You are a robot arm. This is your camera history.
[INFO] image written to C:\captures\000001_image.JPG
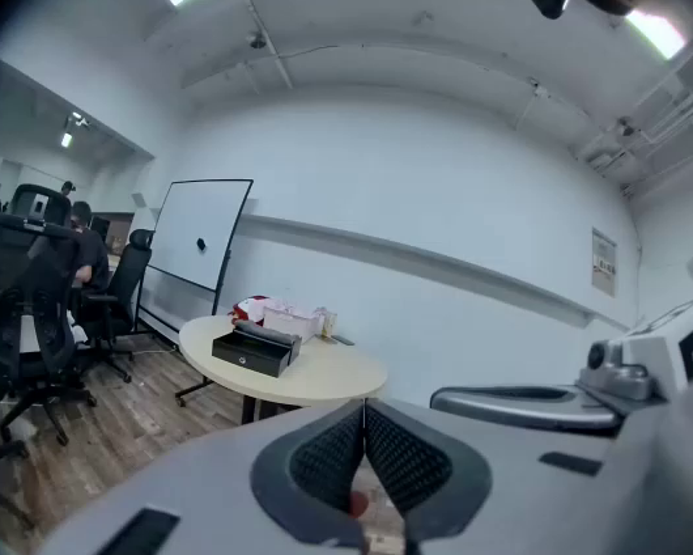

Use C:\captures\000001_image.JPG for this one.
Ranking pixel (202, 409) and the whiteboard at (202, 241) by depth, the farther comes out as the whiteboard at (202, 241).
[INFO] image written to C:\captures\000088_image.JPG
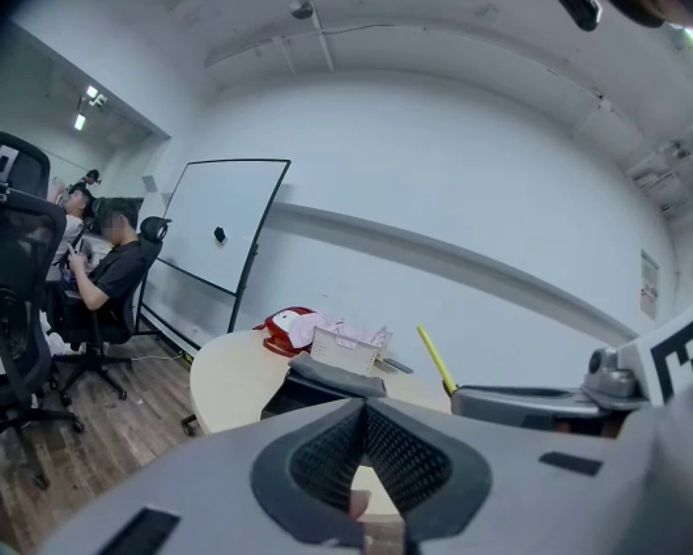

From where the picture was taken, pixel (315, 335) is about 0.67 m away.
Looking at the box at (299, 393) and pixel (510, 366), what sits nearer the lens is the box at (299, 393).
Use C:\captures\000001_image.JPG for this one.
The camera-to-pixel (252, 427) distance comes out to 0.07 m.
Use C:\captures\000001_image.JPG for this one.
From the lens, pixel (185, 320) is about 1.69 m away.
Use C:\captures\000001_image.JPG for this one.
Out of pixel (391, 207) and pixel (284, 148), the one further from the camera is pixel (284, 148).
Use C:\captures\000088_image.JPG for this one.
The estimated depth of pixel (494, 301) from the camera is 0.99 m.
